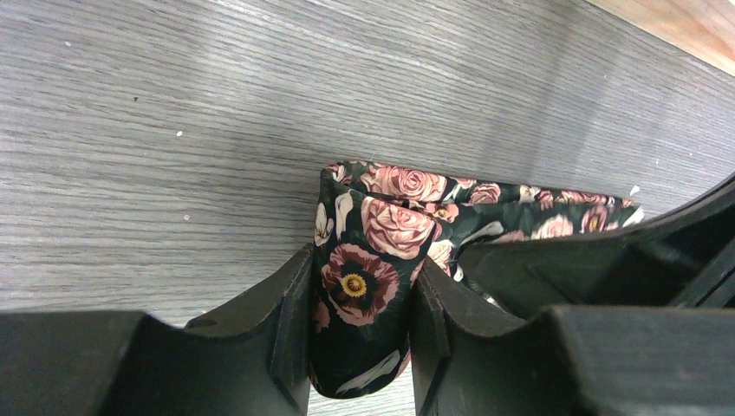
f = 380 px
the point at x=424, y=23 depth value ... 15 cm.
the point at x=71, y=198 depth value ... 12 cm.
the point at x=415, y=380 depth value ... 11 cm.
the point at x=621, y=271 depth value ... 14 cm.
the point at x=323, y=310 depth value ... 11 cm.
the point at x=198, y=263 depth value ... 14 cm.
